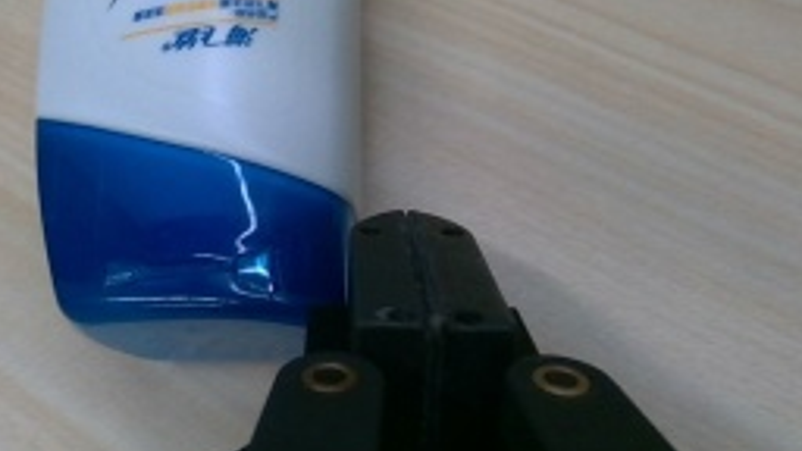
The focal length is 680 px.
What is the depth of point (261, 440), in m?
0.063
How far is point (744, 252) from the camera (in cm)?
12.1
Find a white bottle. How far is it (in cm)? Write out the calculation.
Position in the image: (198, 51)
Endpoints: (39, 81), (358, 81)
Size in the image = 358 - 39 = 319 px
Actual size ≈ 5.6 cm
Distance from the camera = focal length * actual size / size in the image = 680 * 5.6 / 319 = 11.9 cm
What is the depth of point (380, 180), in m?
0.131
